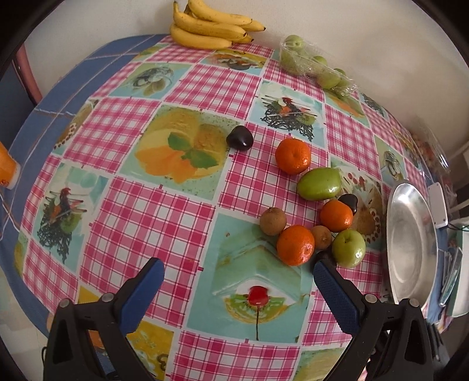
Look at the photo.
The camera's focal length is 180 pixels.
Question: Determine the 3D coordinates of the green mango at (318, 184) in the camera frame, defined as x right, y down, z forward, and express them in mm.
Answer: (83, -23, 172)

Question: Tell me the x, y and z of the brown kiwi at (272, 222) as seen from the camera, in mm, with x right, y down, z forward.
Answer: (31, 15, 158)

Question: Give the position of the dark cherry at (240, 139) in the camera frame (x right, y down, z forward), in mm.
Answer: (3, -73, 186)

